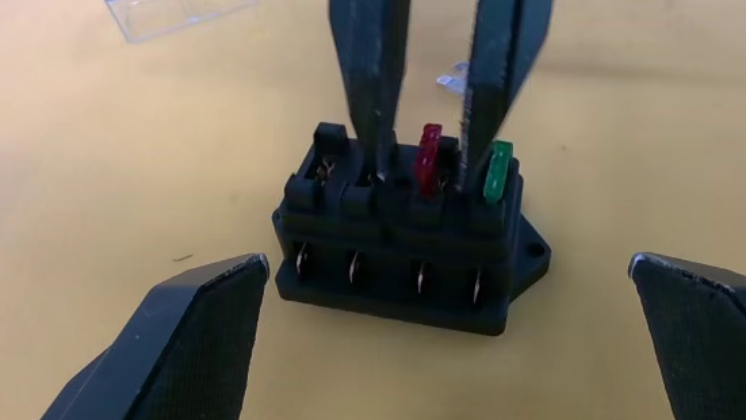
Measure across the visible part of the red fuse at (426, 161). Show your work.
Real size ≈ 1.8 cm
Edge pixels: (422, 192), (432, 124)
Apparent size = √((432 - 422)² + (192 - 124)²) = 69 px
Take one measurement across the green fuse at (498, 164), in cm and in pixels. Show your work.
Real size ≈ 1.6 cm
Edge pixels: (490, 204), (504, 141)
Apparent size = √((504 - 490)² + (204 - 141)²) = 65 px
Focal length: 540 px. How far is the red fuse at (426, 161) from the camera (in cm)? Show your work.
Depth = focal length × real size / apparent size = 540 × 1.8 / 69 = 14.1 cm
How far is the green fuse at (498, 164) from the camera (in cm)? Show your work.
Depth = focal length × real size / apparent size = 540 × 1.6 / 65 = 13.3 cm
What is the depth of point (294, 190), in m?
0.143
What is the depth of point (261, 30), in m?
0.256
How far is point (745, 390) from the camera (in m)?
0.069
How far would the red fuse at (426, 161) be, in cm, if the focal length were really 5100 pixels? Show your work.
Depth = focal length × real size / apparent size = 5100 × 1.8 / 69 = 133.0 cm
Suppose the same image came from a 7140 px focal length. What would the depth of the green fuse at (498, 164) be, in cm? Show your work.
Depth = focal length × real size / apparent size = 7140 × 1.6 / 65 = 175.8 cm
